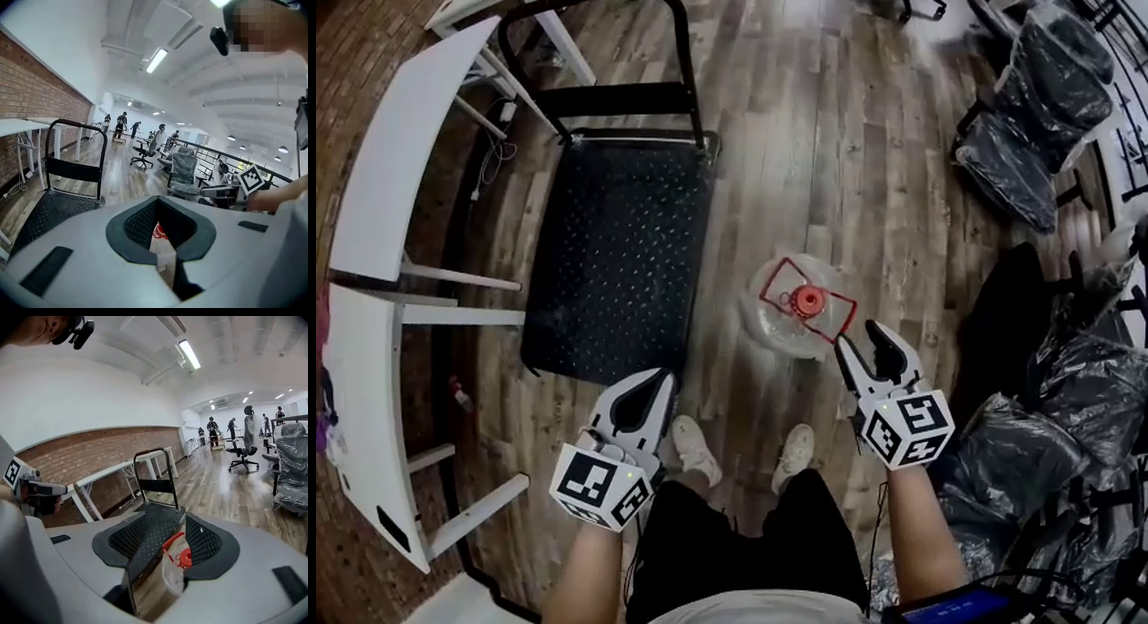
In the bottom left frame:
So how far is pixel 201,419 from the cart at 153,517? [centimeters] 678 centimetres
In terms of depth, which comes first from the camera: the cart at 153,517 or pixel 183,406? the cart at 153,517
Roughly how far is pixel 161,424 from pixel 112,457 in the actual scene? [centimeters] 175 centimetres
